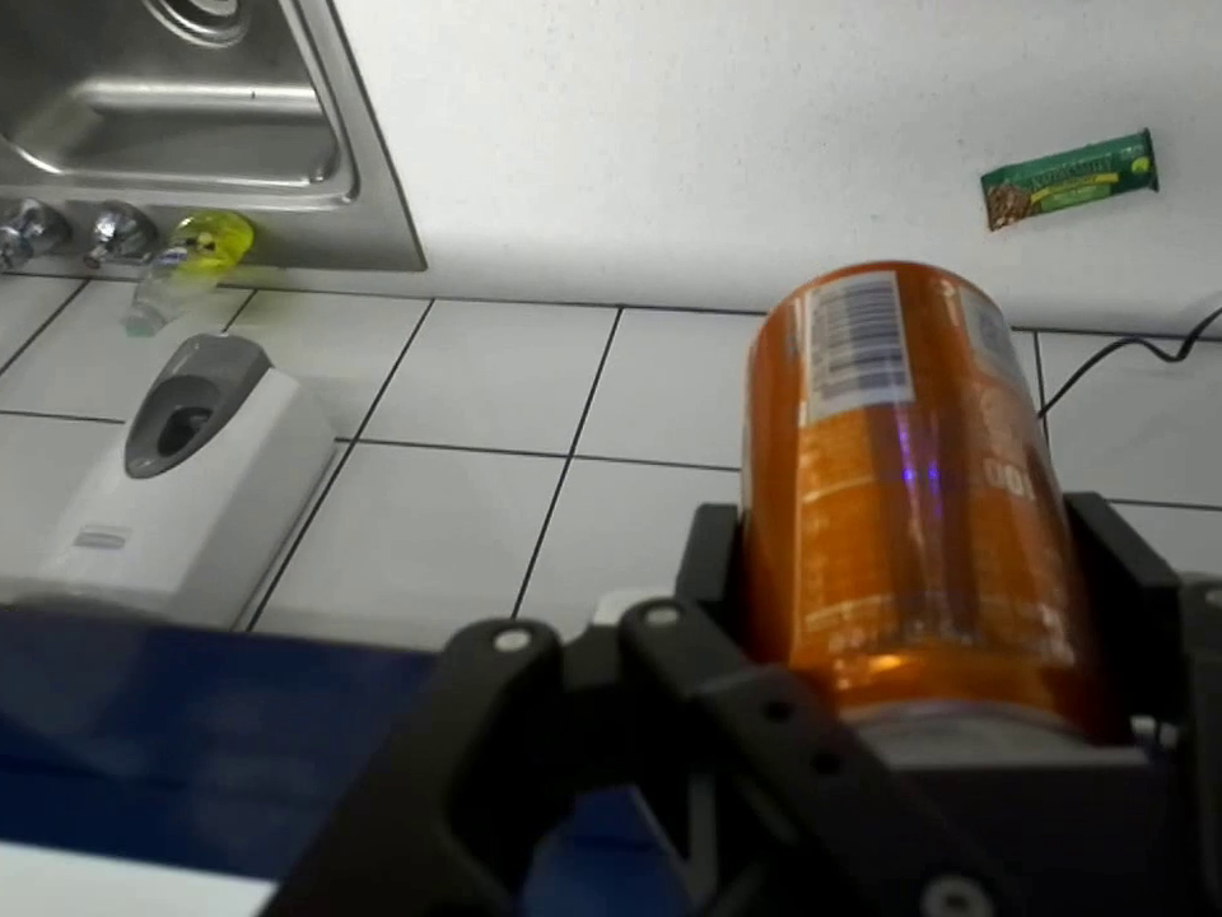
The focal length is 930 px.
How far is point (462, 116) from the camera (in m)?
0.807
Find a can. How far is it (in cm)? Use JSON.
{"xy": [912, 571], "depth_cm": 12.6}
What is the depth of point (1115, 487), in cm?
76.4
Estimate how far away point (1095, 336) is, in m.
0.876
